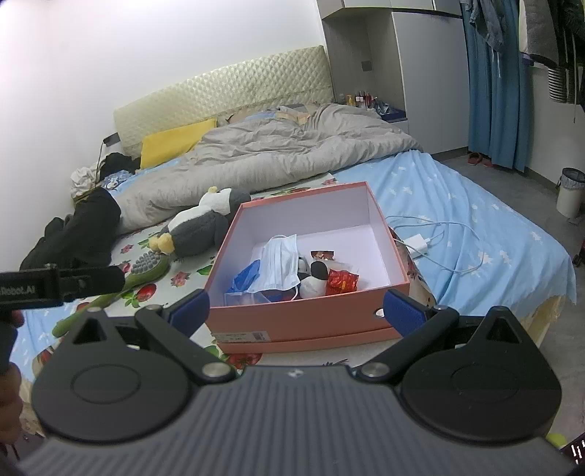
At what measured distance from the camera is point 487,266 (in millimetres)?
445

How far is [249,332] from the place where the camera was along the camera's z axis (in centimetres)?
38.9

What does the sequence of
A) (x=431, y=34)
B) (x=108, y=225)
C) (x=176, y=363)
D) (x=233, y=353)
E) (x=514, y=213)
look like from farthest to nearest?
(x=431, y=34)
(x=108, y=225)
(x=514, y=213)
(x=233, y=353)
(x=176, y=363)

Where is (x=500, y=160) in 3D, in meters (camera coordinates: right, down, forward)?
(1.723, -0.550, 1.780)

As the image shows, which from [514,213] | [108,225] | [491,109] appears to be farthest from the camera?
[491,109]

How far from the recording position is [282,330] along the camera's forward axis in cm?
38.2

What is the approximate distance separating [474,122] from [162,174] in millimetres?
2487

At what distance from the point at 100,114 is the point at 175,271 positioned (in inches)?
81.95

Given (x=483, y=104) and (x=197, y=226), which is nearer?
(x=197, y=226)

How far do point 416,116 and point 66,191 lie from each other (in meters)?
2.861

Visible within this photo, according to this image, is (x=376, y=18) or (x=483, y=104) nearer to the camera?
(x=376, y=18)

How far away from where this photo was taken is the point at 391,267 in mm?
454

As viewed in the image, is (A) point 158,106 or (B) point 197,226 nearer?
(B) point 197,226

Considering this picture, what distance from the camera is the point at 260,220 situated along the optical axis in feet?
2.198

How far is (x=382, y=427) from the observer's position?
38mm

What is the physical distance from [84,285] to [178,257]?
607 millimetres

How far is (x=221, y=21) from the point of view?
1.672 metres

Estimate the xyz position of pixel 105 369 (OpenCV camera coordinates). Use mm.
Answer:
(-46, 34, 46)

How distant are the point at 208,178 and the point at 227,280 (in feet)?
1.792

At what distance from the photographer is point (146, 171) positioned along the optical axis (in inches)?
65.81

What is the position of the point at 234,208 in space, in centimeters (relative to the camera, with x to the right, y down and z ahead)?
(-17.6, -4.6, 74.3)

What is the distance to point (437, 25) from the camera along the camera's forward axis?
4.841 feet

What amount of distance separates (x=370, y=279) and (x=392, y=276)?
0.059 meters
